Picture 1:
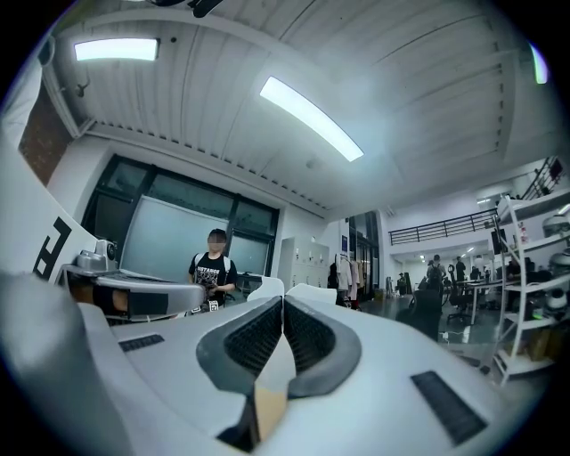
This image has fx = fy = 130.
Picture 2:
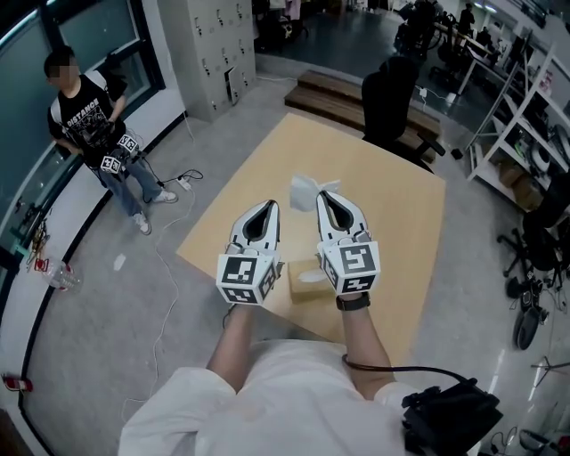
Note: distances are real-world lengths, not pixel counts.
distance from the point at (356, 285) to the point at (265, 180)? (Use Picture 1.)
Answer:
3.13 m
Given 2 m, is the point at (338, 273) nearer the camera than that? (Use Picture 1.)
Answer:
no
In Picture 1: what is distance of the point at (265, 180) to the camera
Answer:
2.47 m
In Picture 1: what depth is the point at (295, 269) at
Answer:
2.07 m
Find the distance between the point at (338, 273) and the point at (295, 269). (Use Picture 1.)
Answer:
1.36 m
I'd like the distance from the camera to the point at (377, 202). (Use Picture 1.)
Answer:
2.26 m
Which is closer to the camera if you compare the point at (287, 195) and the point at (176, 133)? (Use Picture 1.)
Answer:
the point at (176, 133)
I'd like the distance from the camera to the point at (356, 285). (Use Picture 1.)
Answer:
2.93 m
